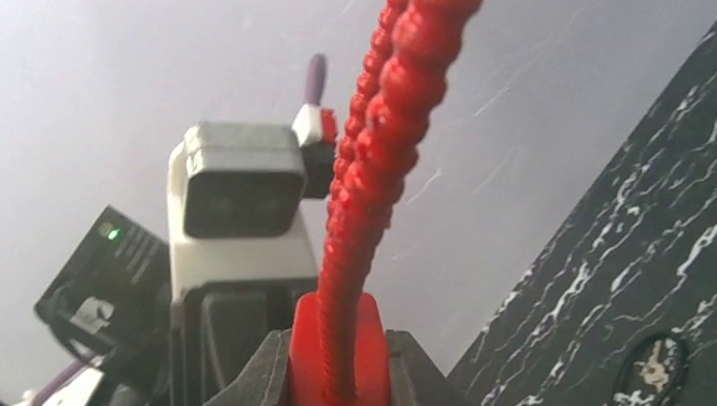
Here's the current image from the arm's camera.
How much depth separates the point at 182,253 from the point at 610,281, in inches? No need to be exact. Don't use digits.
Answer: Fourteen inches.
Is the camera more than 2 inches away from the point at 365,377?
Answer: Yes.
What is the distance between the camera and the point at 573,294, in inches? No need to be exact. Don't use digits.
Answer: Twenty-five inches.
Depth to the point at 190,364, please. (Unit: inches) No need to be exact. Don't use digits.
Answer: Nine inches.
